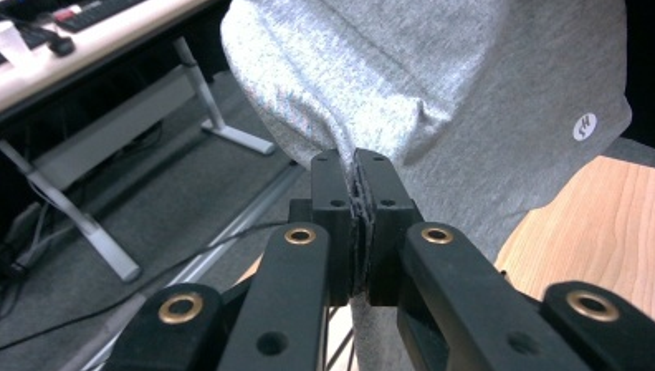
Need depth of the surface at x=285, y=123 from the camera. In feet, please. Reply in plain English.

Somewhere near 0.5 feet.

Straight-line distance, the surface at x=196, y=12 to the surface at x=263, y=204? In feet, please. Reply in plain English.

Approximately 2.4 feet.

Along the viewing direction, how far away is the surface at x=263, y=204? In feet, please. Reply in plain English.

4.8 feet from the camera.

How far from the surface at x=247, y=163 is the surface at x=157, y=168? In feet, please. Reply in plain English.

Roughly 1.6 feet in a straight line.

